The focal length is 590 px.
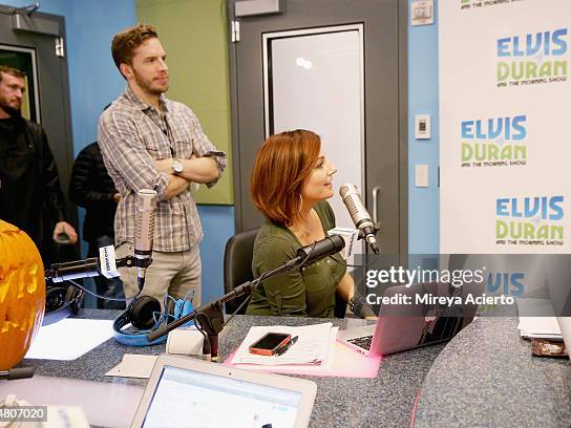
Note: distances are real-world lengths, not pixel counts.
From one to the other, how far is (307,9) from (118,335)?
2.18 metres

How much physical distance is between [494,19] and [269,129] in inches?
50.8

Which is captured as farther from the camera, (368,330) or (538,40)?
(538,40)

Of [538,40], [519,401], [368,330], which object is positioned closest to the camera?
[519,401]

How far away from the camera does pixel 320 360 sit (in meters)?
1.37

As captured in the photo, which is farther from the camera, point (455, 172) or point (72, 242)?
point (72, 242)

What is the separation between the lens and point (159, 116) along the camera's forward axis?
265 cm

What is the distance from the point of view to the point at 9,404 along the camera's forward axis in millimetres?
1084

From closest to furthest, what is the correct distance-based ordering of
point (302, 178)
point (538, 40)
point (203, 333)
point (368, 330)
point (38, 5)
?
point (203, 333)
point (368, 330)
point (302, 178)
point (538, 40)
point (38, 5)

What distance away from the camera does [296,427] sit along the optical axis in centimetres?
87

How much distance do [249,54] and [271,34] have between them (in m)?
0.16

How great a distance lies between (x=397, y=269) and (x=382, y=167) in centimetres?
55

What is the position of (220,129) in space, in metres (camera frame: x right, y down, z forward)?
(-0.36, -0.48, 3.34)

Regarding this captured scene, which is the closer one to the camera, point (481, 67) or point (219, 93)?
point (481, 67)

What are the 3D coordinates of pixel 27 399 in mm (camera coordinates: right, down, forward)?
(-546, 393, 1265)

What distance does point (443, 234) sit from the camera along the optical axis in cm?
288

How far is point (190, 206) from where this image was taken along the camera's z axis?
8.80ft

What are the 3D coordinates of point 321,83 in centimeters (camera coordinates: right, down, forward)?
(20, -71, 321)

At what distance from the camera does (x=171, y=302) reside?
1615 mm

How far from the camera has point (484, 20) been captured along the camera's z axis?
2722mm

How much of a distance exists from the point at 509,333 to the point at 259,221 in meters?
2.10

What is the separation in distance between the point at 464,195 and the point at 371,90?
0.73 metres

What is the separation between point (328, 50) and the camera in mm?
3159
